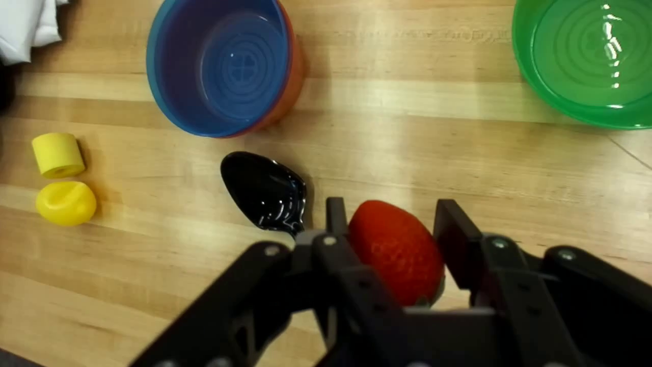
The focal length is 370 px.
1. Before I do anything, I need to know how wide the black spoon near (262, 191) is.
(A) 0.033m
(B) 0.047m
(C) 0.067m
C
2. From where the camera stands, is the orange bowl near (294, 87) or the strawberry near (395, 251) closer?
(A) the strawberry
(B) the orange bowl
A
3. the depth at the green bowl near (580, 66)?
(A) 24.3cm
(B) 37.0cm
A
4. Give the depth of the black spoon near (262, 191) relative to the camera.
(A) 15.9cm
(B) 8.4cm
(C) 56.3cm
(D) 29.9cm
D
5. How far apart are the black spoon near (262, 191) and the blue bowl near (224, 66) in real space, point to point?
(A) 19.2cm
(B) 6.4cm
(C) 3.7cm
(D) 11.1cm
D
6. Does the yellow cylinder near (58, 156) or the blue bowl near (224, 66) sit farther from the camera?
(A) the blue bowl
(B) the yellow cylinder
B
